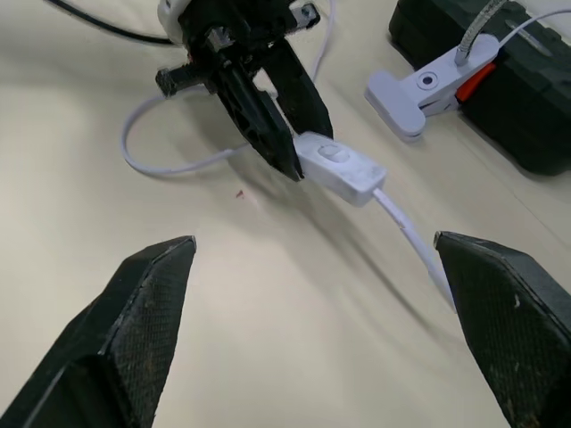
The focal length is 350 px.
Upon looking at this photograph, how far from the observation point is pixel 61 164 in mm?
213

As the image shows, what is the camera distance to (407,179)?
11.51 inches

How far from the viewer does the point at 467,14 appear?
0.329 m

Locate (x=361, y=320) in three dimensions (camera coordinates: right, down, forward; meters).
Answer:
(0.048, 0.064, 0.210)

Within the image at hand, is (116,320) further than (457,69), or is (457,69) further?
(457,69)

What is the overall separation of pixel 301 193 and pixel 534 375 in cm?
19.5

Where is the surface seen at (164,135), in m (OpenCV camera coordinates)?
(-0.081, -0.055, 0.244)

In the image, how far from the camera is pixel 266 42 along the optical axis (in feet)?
0.637

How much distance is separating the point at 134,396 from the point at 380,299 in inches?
7.22

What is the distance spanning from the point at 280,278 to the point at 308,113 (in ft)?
0.329

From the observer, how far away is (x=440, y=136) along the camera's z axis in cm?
33.9

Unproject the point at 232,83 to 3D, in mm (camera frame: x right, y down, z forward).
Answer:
(-26, -71, 191)

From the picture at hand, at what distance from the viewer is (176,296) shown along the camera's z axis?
86 mm

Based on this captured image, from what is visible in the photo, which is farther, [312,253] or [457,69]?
[457,69]

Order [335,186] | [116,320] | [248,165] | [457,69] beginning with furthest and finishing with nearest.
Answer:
[457,69] → [248,165] → [335,186] → [116,320]

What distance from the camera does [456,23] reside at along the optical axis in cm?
32.3

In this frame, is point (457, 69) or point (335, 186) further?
point (457, 69)

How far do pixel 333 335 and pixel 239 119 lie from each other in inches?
5.34

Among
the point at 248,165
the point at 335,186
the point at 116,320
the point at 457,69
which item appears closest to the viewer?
the point at 116,320

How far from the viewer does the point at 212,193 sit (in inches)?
9.07

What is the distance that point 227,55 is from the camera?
190 mm

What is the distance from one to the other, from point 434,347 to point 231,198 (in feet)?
0.515

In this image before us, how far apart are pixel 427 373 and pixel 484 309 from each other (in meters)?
0.148
